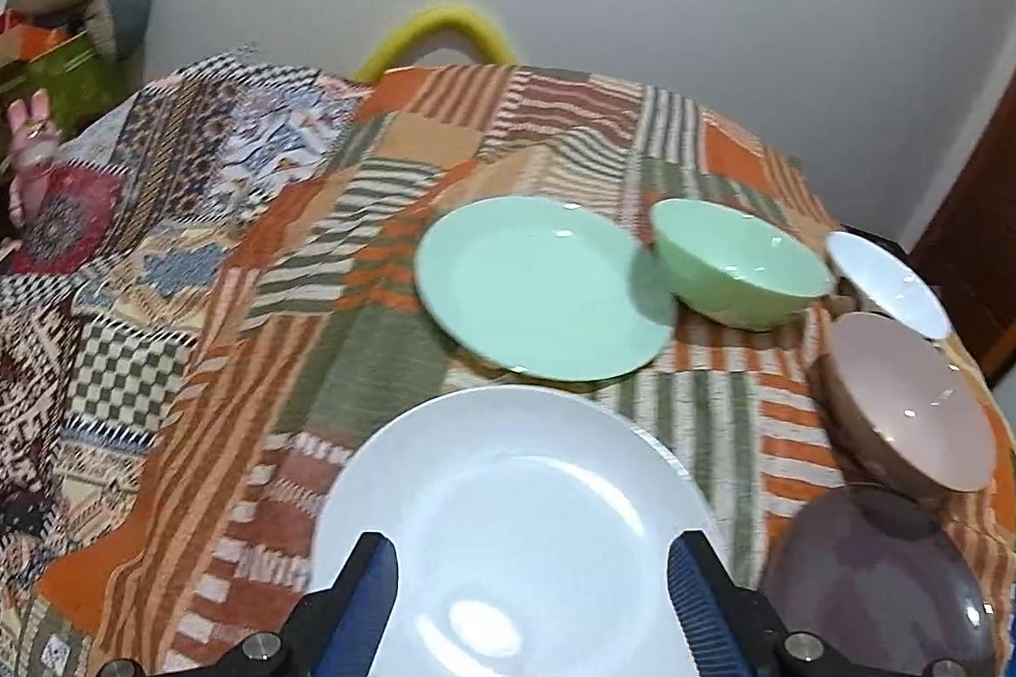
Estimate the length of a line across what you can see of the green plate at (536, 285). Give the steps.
Real size ~ 18.5 cm
Edges: (416, 257), (674, 319)
Apparent size = sqrt((674 - 416)**2 + (319 - 257)**2) = 265 px
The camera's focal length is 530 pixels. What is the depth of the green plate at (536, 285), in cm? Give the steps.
Distance from the camera = focal length * real size / apparent size = 530 * 18.5 / 265 = 37.0 cm
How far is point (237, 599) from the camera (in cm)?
22.4
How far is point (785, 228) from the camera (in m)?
0.499
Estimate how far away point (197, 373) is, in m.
0.397
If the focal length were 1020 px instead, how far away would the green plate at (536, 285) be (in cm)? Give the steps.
Distance from the camera = focal length * real size / apparent size = 1020 * 18.5 / 265 = 71.2 cm
